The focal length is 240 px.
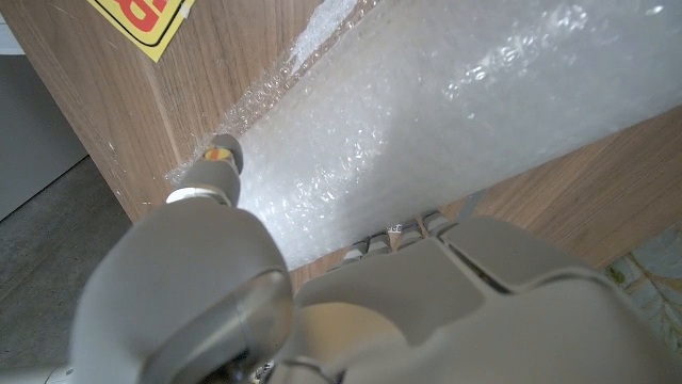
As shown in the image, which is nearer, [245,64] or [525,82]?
[525,82]

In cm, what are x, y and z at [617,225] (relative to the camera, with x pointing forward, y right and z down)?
(30.7, 36.5, 3.2)

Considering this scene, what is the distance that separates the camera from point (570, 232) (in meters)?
0.32

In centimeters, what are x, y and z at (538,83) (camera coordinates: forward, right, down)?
(10.2, 8.7, -4.5)

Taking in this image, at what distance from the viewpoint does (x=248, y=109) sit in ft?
0.80

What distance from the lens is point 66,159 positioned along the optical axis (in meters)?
1.05

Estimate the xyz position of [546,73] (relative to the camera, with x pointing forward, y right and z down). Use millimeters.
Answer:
(99, 88, -48)

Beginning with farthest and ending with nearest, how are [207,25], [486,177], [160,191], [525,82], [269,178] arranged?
1. [160,191]
2. [207,25]
3. [269,178]
4. [486,177]
5. [525,82]

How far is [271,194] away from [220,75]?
5.28 inches

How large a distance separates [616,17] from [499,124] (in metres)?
0.04

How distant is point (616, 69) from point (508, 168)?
0.161 ft

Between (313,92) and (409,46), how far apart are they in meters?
0.06

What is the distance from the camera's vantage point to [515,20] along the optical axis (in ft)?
0.31

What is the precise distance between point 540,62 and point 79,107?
39.7 cm

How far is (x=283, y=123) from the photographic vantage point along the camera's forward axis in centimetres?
16.4

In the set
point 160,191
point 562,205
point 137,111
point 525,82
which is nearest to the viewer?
point 525,82

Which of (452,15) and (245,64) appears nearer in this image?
(452,15)

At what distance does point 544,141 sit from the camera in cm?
11.4

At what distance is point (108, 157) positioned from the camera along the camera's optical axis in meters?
0.30

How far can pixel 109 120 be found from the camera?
0.26 metres

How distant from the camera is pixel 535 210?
11.79 inches

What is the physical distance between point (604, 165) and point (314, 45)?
0.32 meters

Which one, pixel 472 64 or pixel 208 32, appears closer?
pixel 472 64
